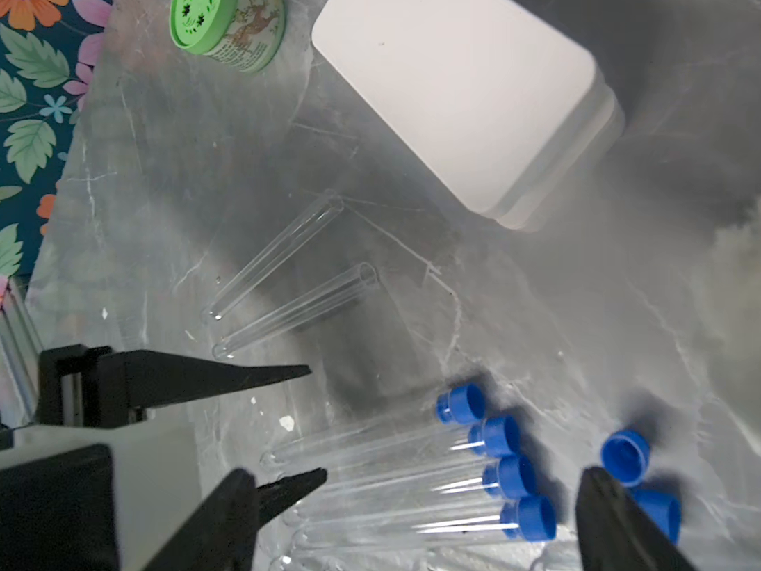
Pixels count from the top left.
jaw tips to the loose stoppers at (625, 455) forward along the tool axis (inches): 2
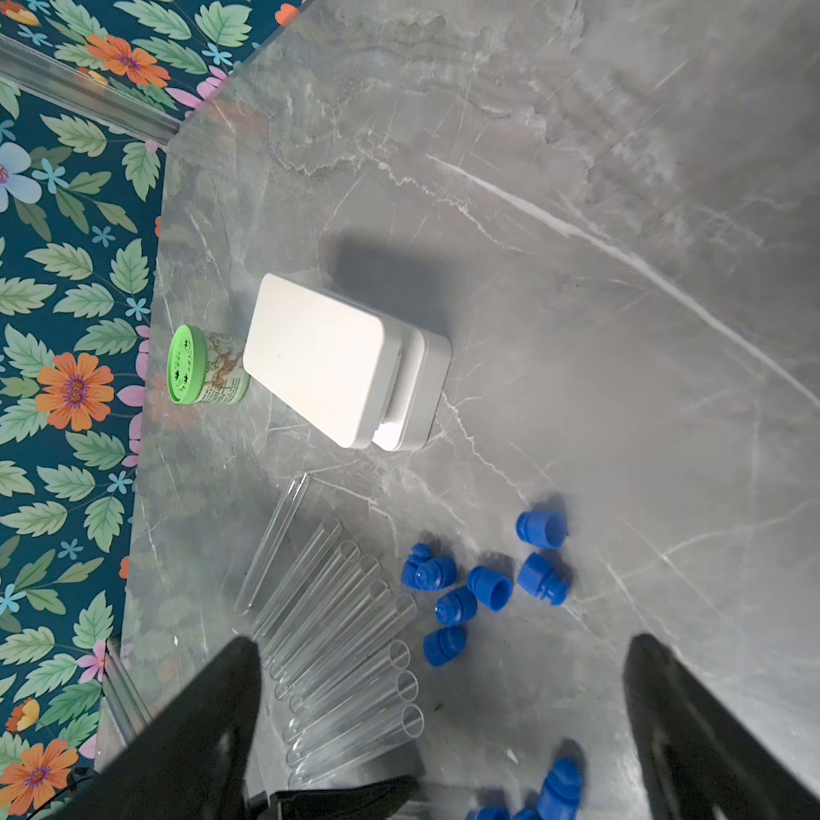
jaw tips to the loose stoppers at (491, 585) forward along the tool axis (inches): 4
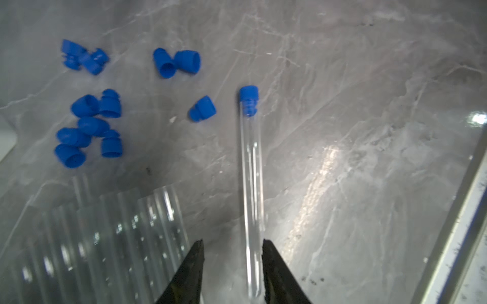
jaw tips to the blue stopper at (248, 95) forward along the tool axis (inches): 3
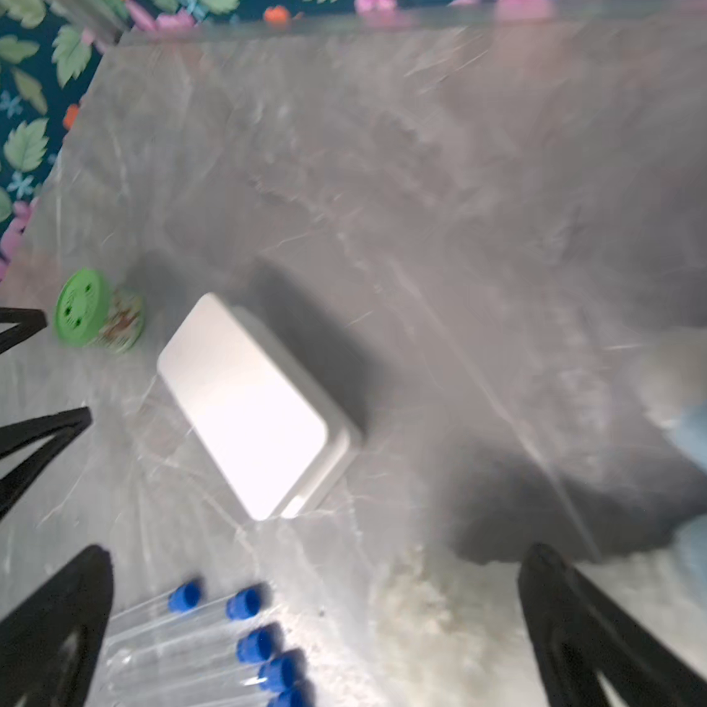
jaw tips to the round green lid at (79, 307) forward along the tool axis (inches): 11
